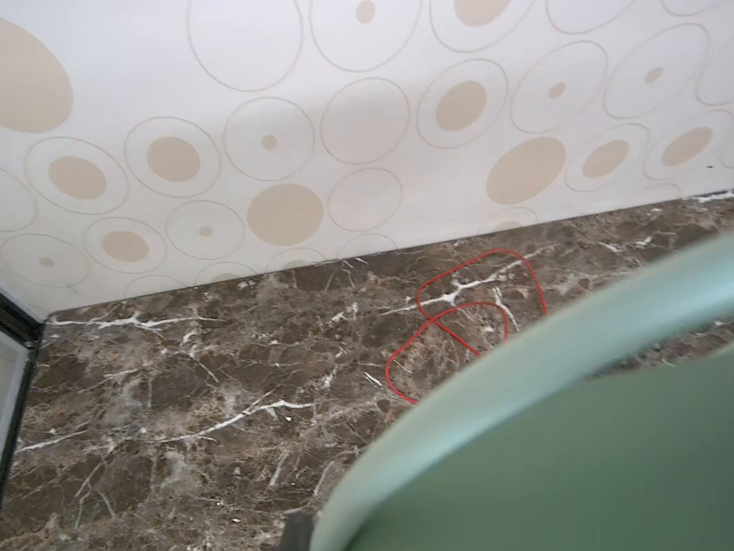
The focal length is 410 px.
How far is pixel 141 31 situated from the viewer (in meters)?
0.356

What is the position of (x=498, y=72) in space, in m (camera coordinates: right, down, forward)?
(0.138, -0.202, 0.475)

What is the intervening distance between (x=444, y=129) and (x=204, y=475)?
483 mm

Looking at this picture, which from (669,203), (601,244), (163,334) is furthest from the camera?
(669,203)

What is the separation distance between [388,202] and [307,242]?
12.9 centimetres

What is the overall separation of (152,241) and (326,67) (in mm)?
314

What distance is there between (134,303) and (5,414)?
0.771ft

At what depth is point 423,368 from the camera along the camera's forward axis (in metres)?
0.540

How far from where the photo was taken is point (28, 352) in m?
0.589

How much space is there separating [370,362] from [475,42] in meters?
0.358

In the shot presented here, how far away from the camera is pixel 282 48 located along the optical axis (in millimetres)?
399

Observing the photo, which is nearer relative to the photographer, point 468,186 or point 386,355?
point 386,355

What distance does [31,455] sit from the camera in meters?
0.465

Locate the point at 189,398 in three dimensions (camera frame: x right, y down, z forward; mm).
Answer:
(-237, 153, 511)

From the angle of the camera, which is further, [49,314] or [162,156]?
[49,314]

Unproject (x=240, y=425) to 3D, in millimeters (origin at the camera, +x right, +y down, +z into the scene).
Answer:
(-161, 177, 493)

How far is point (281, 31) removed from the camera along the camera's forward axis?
15.27 inches

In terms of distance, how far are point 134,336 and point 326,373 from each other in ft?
0.948

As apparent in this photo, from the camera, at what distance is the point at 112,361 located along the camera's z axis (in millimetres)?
538

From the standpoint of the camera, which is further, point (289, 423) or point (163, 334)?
point (163, 334)

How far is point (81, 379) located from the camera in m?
0.523

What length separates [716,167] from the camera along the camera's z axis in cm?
67.0

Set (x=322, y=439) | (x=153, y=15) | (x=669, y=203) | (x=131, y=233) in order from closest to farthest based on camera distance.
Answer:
(x=153, y=15)
(x=322, y=439)
(x=131, y=233)
(x=669, y=203)
